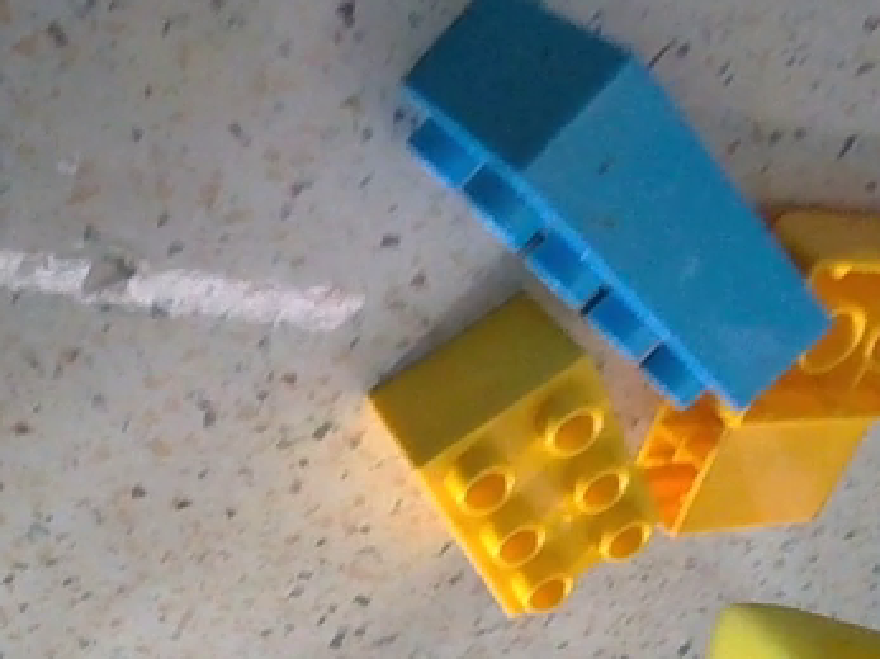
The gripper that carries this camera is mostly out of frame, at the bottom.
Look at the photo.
- gripper centering move for the blue lego @ (543, 122) (cm): right 2.5, then up 3.9
- distance from camera to the blue lego @ (543, 122) (cm): 11.1
- the yellow lego @ (503, 422) distance from fingertips (cm): 6.3
